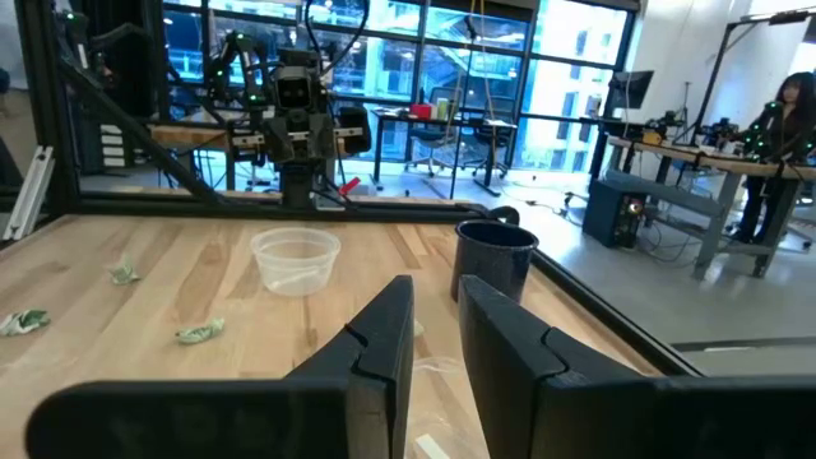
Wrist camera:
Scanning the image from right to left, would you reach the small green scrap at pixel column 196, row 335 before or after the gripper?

after

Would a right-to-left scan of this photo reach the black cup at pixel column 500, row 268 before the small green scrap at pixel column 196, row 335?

yes

